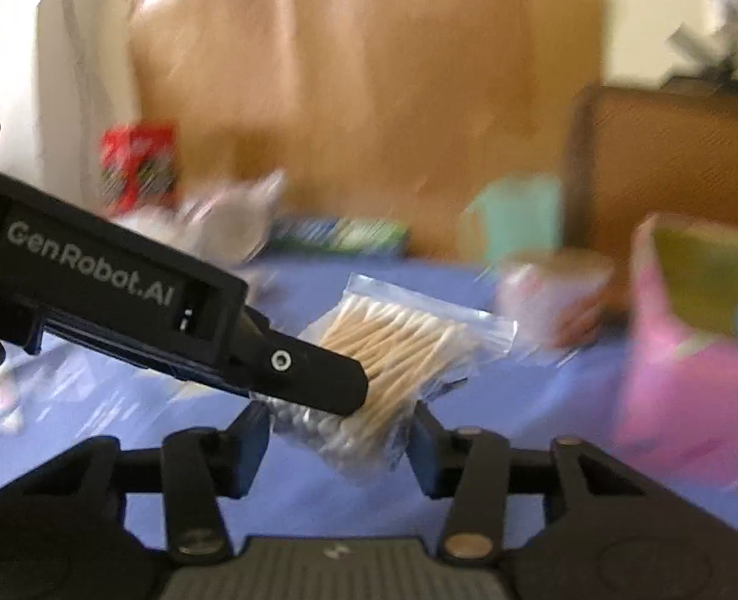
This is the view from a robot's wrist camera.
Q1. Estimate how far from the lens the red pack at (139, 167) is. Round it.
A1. About 54 centimetres from the camera.

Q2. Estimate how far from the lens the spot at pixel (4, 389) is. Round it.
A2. About 25 centimetres from the camera.

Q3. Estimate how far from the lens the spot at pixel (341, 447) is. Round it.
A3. About 12 centimetres from the camera.

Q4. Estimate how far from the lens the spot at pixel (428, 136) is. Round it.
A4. About 56 centimetres from the camera.

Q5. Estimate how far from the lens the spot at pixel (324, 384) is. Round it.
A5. About 11 centimetres from the camera.

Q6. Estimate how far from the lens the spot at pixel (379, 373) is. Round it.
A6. About 14 centimetres from the camera.

